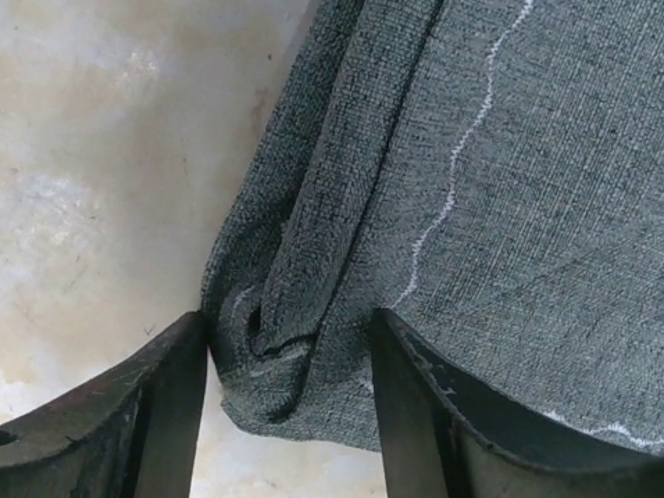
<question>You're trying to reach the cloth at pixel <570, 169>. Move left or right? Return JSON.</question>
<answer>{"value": "right"}</answer>
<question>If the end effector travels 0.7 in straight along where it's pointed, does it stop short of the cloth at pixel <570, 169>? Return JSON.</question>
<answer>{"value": true}</answer>
